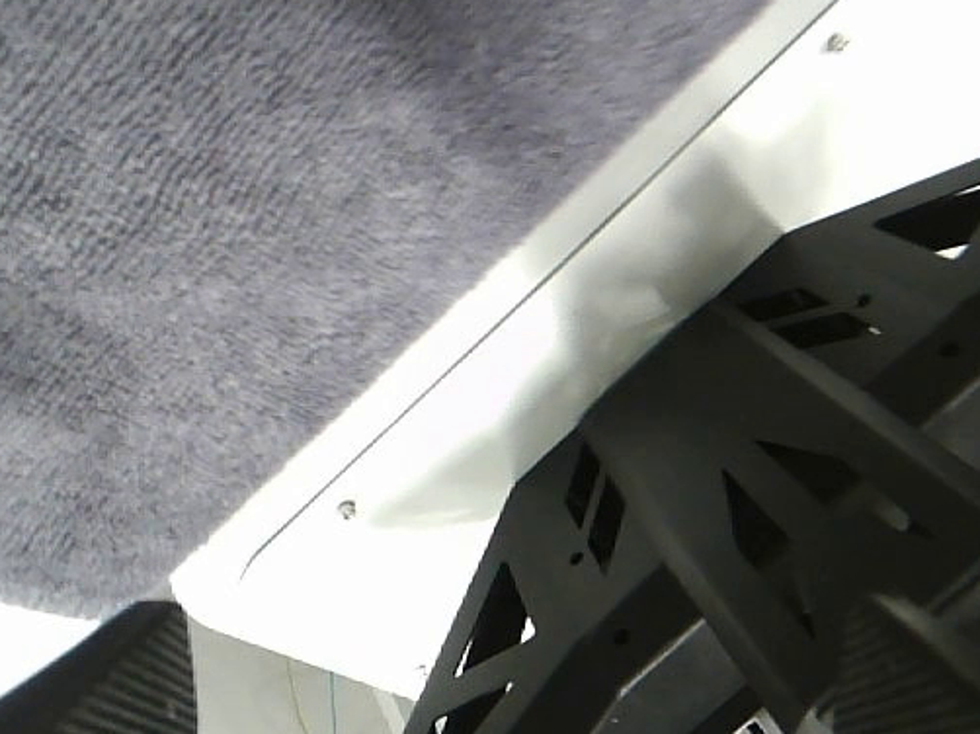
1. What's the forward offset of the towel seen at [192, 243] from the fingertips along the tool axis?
3.5 cm
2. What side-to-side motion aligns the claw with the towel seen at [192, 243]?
4.5 cm left
